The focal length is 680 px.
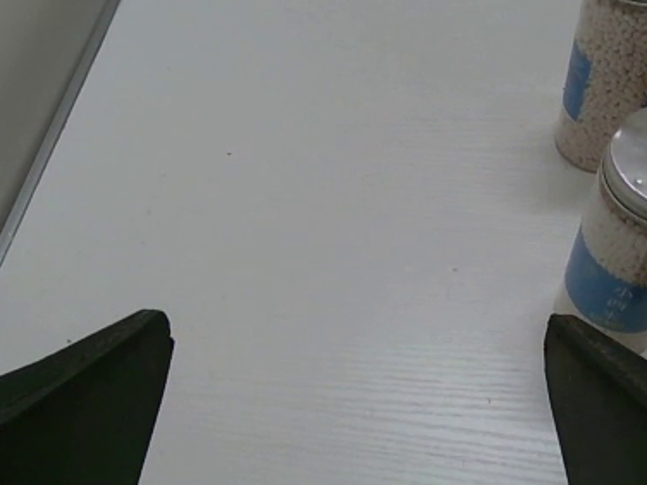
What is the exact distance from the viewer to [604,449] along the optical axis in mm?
105

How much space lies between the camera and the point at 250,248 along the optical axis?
1.463 feet

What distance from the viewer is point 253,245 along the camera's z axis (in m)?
0.447

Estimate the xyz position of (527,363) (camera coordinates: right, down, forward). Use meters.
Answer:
(0.116, 0.069, 0.377)

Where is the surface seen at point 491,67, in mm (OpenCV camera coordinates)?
(126, -131, 499)

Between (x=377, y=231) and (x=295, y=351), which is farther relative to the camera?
(x=377, y=231)

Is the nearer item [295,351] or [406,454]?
[406,454]

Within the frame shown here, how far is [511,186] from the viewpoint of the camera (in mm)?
441

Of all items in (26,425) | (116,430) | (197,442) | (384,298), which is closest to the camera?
(26,425)

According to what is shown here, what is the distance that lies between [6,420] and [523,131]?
0.427m

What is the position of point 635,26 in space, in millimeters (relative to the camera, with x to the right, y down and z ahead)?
(161, -111, 336)

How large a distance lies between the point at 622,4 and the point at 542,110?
0.467 ft

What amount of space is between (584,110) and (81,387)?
367 millimetres

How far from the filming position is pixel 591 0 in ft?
1.140

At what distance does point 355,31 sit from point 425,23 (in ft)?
0.185

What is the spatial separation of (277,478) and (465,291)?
153 mm

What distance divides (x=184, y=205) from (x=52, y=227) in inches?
3.68

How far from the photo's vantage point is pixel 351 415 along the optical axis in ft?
1.239

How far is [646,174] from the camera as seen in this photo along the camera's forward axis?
25.7cm

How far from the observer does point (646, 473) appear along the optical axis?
0.291 feet

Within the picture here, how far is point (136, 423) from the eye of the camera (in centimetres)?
13.6

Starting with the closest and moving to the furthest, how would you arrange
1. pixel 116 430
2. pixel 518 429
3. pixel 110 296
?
1. pixel 116 430
2. pixel 518 429
3. pixel 110 296

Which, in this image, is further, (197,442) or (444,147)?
(444,147)
